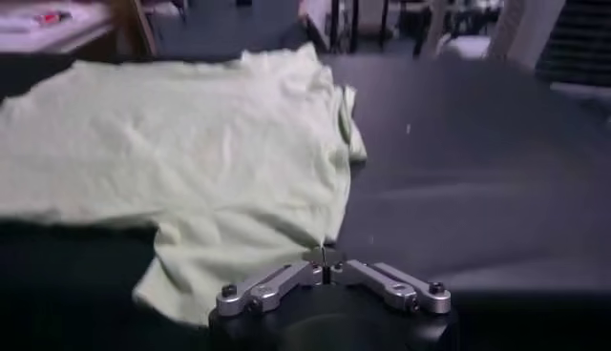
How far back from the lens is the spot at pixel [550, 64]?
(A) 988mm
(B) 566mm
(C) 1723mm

A

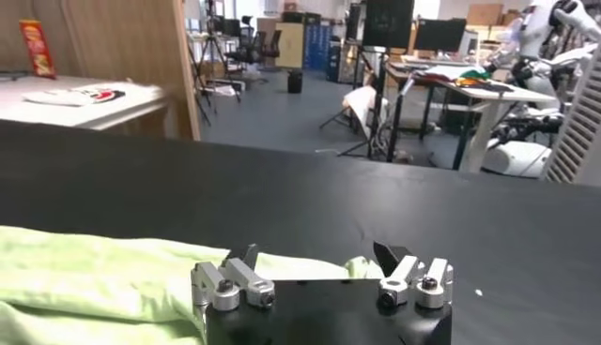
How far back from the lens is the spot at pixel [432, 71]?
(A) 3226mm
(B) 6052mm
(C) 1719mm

C

